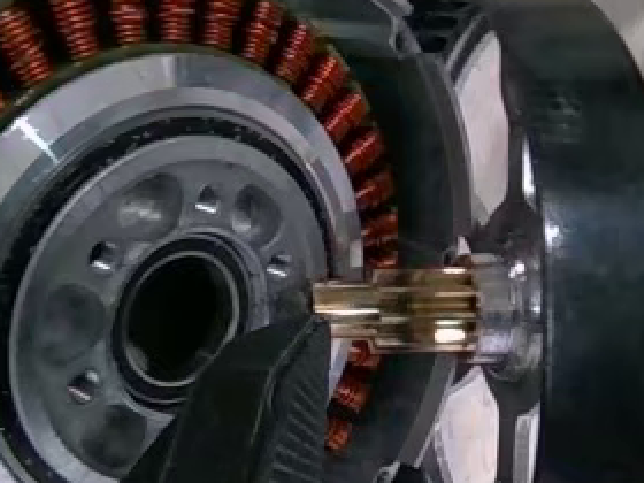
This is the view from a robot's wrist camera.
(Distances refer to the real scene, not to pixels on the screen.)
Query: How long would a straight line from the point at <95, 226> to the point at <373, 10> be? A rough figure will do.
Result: 5 centimetres
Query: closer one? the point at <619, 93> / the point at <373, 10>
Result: the point at <619, 93>
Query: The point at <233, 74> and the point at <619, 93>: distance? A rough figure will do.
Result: 4 centimetres
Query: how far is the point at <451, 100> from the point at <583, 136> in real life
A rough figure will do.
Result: 4 centimetres
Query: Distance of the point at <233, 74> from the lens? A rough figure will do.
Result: 11 centimetres
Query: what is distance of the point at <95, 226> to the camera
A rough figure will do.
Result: 10 centimetres
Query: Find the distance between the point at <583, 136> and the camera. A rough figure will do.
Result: 9 centimetres
